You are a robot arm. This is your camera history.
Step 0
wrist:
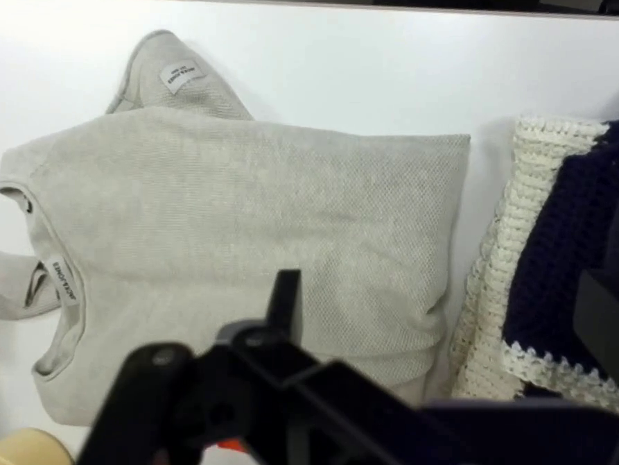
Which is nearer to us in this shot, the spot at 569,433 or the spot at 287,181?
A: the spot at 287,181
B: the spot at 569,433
B
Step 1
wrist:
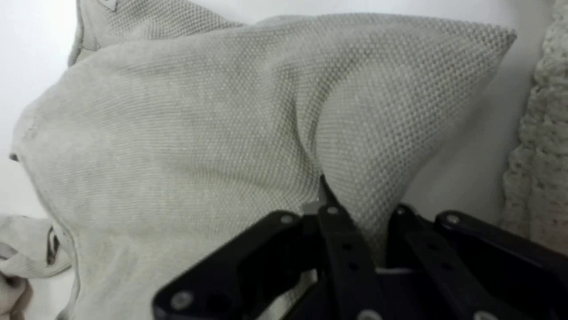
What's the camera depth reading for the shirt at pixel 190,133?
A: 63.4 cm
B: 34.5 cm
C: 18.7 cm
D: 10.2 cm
C
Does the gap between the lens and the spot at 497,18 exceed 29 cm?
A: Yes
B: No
B
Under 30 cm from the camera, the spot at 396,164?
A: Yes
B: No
A
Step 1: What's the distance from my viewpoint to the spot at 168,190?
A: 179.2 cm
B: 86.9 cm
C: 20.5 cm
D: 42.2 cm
C
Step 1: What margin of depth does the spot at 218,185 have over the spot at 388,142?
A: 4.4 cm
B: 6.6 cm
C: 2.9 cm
B
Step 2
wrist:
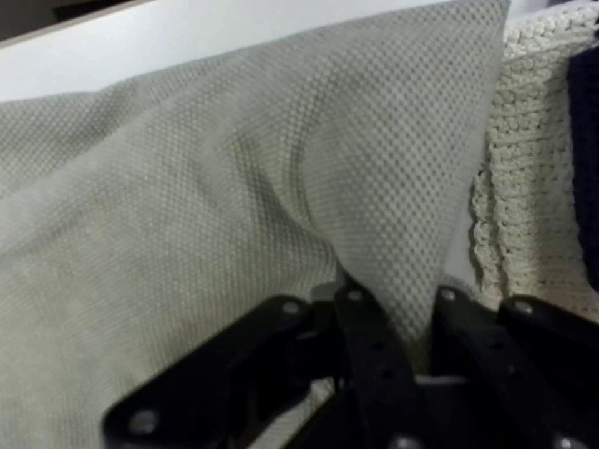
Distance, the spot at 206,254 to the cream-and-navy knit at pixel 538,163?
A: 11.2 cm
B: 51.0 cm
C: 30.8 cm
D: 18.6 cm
D
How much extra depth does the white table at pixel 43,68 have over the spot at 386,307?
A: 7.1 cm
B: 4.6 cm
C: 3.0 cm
A
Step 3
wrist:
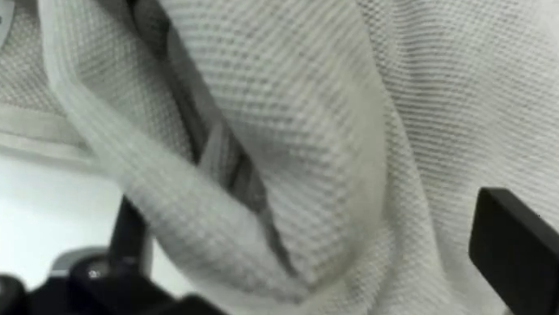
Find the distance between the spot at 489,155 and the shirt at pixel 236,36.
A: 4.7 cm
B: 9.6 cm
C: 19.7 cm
B
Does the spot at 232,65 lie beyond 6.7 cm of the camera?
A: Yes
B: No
A
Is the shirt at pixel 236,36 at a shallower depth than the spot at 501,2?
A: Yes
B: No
A
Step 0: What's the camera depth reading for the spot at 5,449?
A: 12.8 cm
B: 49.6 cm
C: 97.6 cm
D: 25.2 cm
B
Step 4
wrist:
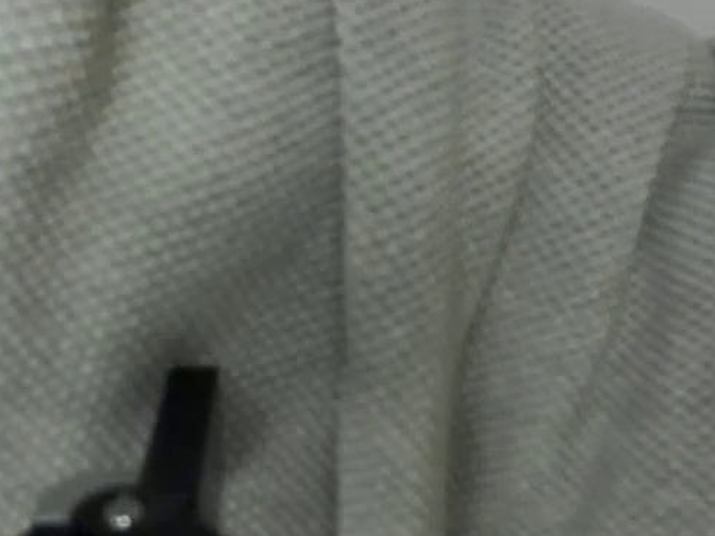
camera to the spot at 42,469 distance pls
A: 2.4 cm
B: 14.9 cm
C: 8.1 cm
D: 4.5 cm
B
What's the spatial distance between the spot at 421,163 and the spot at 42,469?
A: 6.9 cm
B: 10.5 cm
A
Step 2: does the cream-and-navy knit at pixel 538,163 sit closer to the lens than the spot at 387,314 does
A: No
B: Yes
A
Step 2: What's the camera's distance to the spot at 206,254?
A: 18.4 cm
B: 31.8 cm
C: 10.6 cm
A
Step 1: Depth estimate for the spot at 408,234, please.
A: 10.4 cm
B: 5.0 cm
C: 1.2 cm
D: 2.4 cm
A
